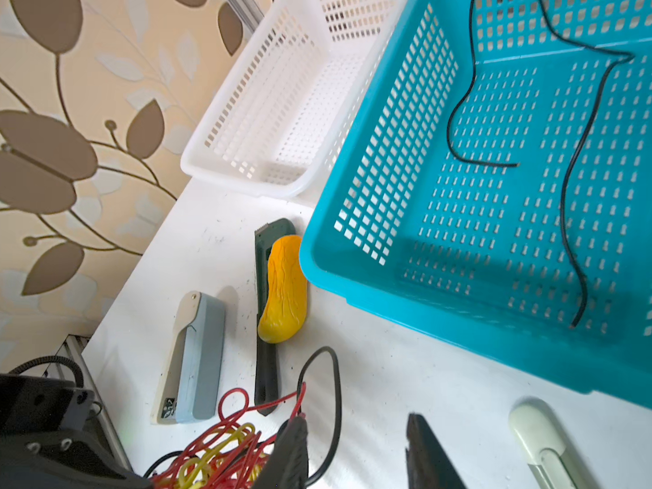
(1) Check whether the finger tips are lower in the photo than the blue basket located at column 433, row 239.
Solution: Yes
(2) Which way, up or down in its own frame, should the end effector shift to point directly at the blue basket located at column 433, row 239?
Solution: Down
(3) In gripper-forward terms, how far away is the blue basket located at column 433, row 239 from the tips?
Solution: 0.222m
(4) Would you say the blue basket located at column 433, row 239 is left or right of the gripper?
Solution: Right
